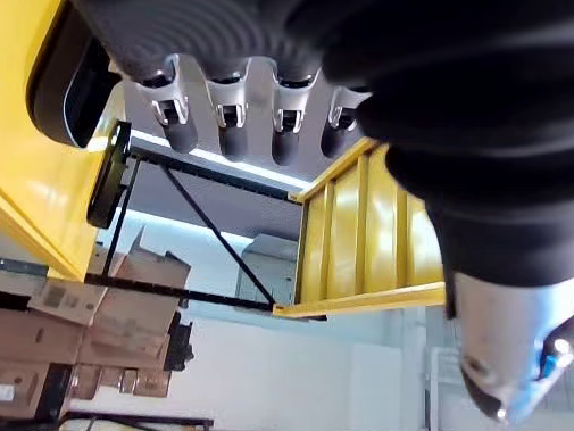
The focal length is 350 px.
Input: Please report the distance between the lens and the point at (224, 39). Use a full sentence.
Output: The distance between the lens and the point at (224, 39) is 0.088 m.
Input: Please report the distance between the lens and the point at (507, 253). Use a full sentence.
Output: The distance between the lens and the point at (507, 253) is 0.072 m.
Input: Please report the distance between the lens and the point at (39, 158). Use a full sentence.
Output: The distance between the lens and the point at (39, 158) is 0.439 m.
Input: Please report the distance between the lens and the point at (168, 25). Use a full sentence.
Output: The distance between the lens and the point at (168, 25) is 0.084 m.
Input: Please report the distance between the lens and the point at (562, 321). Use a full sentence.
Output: The distance between the lens and the point at (562, 321) is 0.082 m.
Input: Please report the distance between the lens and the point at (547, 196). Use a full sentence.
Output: The distance between the lens and the point at (547, 196) is 0.063 m.
